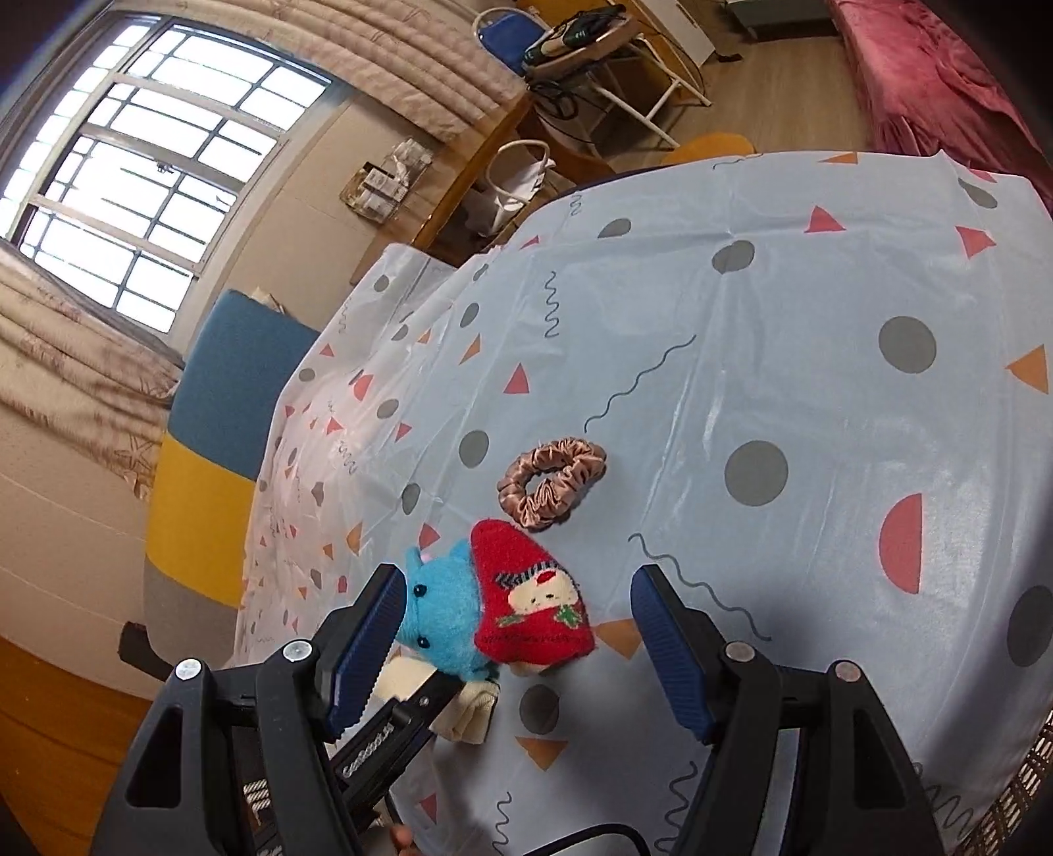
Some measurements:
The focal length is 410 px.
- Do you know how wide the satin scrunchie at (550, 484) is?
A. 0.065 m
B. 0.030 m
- A.
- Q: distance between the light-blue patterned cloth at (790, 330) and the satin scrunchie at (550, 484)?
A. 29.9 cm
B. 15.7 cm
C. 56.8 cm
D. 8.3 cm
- B.
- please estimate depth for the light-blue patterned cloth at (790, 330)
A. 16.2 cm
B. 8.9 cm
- A.
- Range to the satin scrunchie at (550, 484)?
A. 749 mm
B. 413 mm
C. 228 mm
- C.
